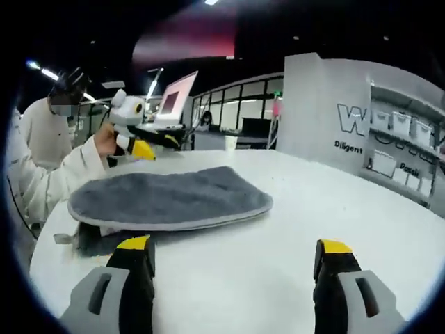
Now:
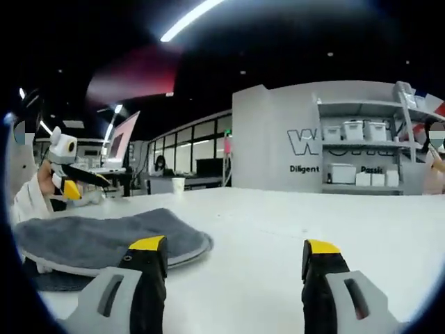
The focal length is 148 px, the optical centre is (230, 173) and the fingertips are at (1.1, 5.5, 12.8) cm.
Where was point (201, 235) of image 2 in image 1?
[265, 195]
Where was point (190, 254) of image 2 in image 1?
[257, 210]
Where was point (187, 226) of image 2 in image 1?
[251, 185]
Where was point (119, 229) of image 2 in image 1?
[188, 185]
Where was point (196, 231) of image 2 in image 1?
[259, 191]
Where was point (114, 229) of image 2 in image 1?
[182, 185]
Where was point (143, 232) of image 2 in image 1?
[213, 188]
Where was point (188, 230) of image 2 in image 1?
[253, 189]
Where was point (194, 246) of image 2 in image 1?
[260, 204]
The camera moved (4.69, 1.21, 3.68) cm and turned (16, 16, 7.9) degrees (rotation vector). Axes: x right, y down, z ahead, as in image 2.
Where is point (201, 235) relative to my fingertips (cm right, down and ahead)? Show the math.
Same point in image 1: (265, 195)
Lens distortion: too large to triangulate
Estimated depth ≈ 21.3 cm
Right of the camera ≈ -4.6 cm
Down from the camera ≈ 9.6 cm
From the fingertips = (right, down, depth) - fingertips = (-4.6, 9.6, 21.3) - (1.1, 5.5, 12.8) = (-5.7, 4.1, 8.5) cm
Would the fingertips close on that exact spot? no
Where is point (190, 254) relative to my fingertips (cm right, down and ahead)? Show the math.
Same point in image 1: (257, 210)
Lens distortion: too large to triangulate
Estimated depth ≈ 16.1 cm
Right of the camera ≈ -5.0 cm
Down from the camera ≈ 10.1 cm
From the fingertips = (right, down, depth) - fingertips = (-5.0, 10.1, 16.1) - (1.1, 5.5, 12.8) = (-6.1, 4.6, 3.3) cm
Would the fingertips close on that exact spot? no
